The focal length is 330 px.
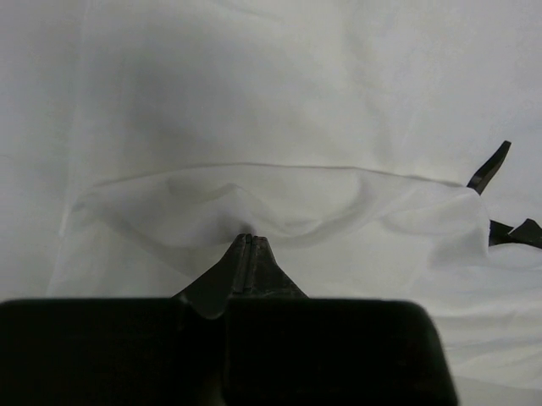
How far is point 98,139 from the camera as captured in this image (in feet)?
0.47

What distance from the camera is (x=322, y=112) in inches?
5.92

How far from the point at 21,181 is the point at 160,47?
0.287ft

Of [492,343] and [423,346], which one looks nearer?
[423,346]

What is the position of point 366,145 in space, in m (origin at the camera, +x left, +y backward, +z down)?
(-0.049, -0.161, -0.030)

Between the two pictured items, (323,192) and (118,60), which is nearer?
(118,60)

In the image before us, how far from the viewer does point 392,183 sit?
0.17 meters

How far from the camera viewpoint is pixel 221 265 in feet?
0.35

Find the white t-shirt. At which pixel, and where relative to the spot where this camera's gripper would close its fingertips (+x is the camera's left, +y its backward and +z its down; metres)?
(279, 203), offset (-0.013, -0.019, -0.018)

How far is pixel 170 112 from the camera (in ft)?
0.47

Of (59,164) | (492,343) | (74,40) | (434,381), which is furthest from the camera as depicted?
(492,343)

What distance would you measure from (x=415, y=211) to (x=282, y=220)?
0.07 meters

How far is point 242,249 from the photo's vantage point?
12.3 centimetres

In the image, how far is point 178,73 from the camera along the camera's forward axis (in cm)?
13.5

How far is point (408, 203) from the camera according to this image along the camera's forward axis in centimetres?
17.5

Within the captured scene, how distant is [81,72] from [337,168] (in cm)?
11.9

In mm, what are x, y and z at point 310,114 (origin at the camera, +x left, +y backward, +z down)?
(-21, -150, -42)

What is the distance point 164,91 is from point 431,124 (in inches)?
4.91
